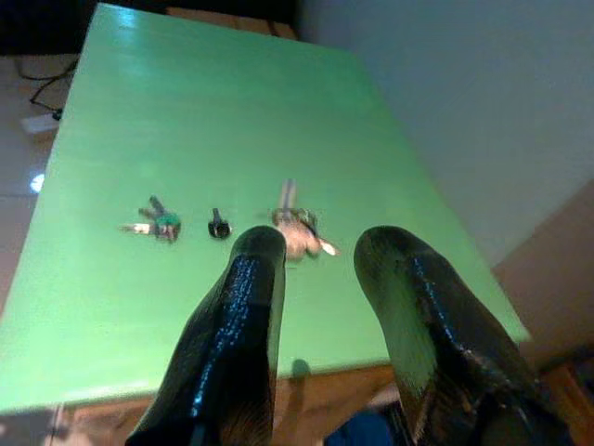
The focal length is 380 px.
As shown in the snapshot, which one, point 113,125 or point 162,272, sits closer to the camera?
point 162,272

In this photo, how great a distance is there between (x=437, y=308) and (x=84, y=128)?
16.48 inches

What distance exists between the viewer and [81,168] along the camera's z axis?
0.350 meters

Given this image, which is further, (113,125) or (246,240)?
(113,125)

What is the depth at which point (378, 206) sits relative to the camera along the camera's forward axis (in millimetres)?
419

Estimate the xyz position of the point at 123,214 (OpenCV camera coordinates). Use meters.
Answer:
(-0.152, -0.005, 0.328)

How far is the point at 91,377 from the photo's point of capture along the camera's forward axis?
24.2 centimetres

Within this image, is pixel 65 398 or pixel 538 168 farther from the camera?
pixel 538 168

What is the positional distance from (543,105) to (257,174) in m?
0.279

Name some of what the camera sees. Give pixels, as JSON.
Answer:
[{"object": "green desk", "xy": [213, 112]}]

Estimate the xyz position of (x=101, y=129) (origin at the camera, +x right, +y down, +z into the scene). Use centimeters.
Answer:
(-20.5, -9.5, 39.1)

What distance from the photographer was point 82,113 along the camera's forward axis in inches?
15.75

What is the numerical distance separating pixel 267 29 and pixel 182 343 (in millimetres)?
970

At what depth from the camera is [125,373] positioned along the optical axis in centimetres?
24.9

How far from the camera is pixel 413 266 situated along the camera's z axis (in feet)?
0.247

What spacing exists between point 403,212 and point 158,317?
0.921ft

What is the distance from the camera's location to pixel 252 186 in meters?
0.388

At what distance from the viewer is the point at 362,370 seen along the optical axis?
11.79 inches
